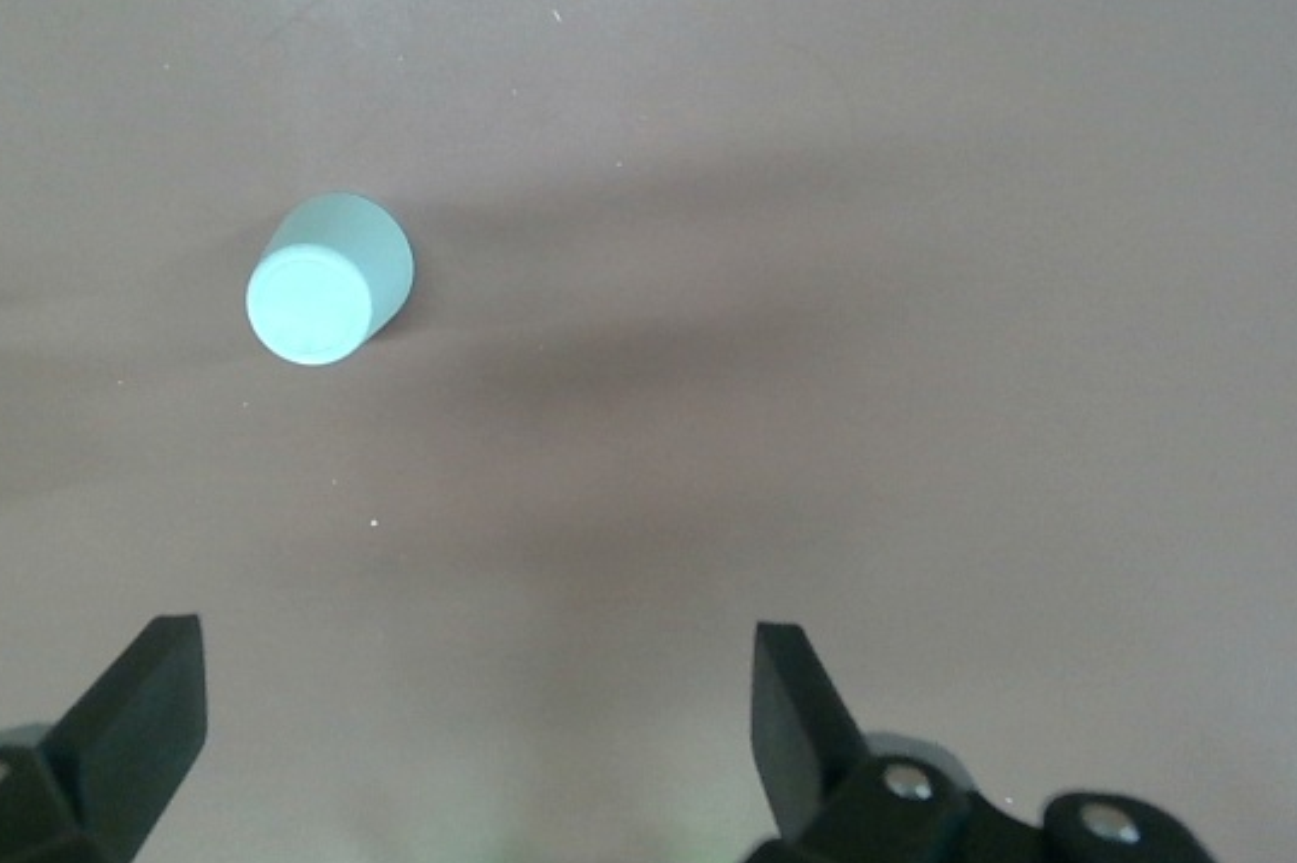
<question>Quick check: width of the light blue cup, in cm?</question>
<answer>6.5 centimeters.</answer>
